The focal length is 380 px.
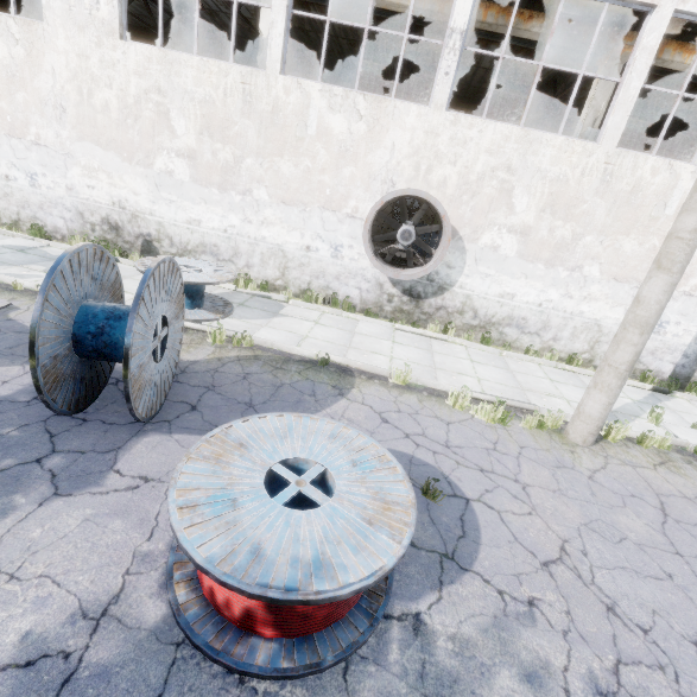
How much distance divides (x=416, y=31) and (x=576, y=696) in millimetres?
21907

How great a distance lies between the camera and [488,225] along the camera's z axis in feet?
32.1

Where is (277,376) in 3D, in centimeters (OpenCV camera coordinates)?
(-125, 51, 675)

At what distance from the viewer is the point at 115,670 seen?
2.63 metres

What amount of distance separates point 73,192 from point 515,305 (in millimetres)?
12980

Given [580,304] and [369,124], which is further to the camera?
[580,304]

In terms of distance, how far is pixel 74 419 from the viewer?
4786 millimetres

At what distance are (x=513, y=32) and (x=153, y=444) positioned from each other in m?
13.8

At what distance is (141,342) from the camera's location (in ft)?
13.9

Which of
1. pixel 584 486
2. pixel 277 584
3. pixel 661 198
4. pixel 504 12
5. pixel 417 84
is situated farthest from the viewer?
pixel 417 84

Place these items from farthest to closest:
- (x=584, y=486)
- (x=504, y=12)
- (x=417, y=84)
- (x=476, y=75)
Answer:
(x=417, y=84)
(x=476, y=75)
(x=504, y=12)
(x=584, y=486)

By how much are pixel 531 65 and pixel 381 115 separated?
1356cm

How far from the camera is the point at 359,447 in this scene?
3.94 m

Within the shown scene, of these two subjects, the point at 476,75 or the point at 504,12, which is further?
the point at 476,75

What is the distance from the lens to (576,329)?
1040 cm

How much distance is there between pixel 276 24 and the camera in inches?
351

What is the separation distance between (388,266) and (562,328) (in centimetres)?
513

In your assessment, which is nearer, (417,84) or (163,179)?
(163,179)

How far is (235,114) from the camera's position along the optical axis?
31.9 ft

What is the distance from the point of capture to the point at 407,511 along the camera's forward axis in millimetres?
3253

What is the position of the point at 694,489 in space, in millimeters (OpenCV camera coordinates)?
(5635, 2307, 6050)

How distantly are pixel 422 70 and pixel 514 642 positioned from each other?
25.8 meters

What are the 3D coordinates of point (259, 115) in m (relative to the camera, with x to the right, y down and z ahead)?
(-2.24, -5.87, 9.66)
